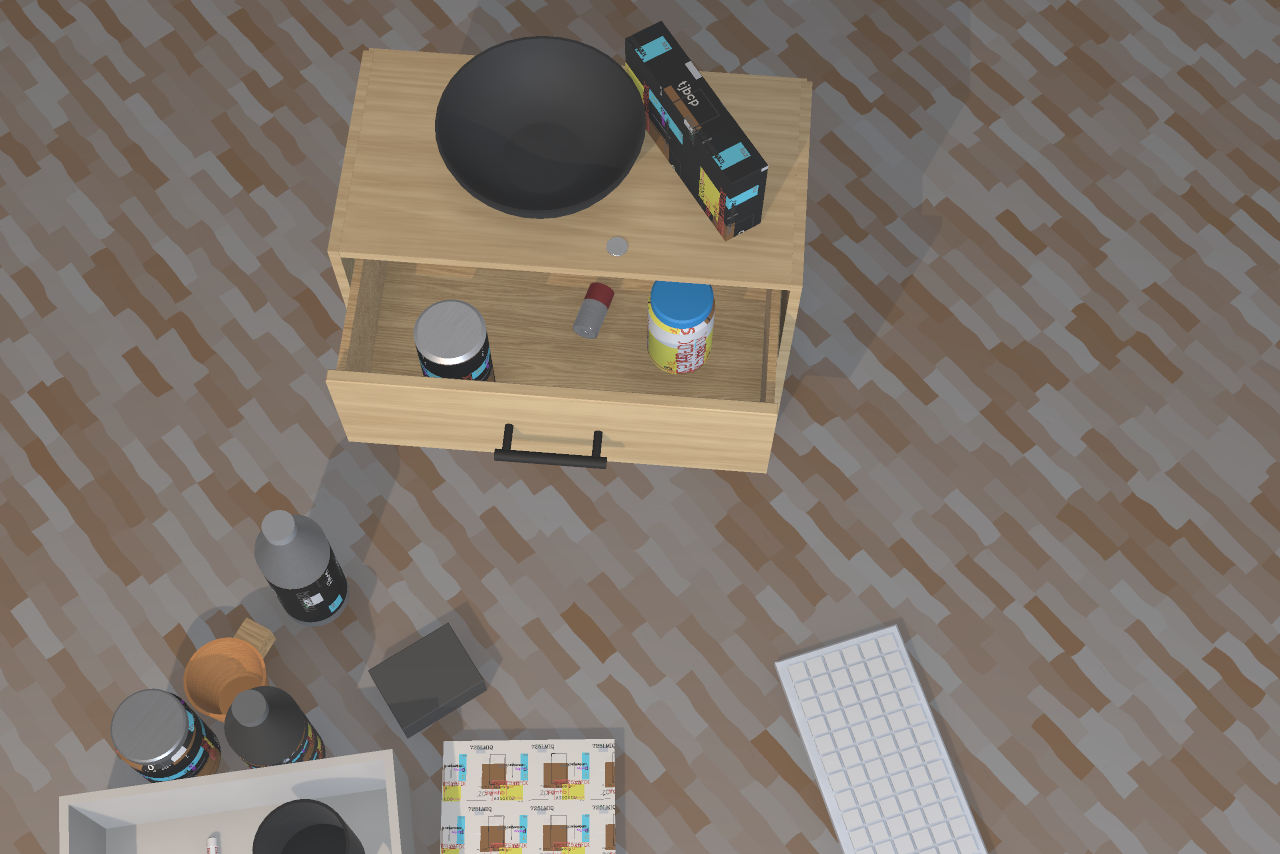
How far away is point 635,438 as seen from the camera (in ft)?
5.082

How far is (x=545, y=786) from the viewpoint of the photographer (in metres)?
1.620

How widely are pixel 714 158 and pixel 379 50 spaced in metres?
0.377

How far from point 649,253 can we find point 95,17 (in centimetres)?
87.9

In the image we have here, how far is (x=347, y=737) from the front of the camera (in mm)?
1658

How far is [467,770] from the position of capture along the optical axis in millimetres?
1626

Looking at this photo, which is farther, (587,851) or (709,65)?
(709,65)

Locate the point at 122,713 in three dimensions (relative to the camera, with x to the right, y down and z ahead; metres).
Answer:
(-0.470, 0.260, 1.529)

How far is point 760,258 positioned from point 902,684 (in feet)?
1.495

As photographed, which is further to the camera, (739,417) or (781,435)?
(781,435)

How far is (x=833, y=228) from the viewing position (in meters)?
1.895

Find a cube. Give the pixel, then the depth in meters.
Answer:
(256, 636), 1.670 meters

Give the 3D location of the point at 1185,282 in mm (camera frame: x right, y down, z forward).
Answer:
(605, -160, 1868)

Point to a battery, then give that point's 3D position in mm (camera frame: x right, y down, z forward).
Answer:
(593, 310), at (-45, -113, 1639)

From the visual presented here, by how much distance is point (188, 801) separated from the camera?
5.141 feet

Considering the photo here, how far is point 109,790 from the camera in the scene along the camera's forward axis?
1.517 meters

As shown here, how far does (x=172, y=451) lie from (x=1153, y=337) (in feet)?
3.491

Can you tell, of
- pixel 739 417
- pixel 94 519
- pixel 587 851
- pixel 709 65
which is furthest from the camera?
pixel 709 65

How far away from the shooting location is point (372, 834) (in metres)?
1.617
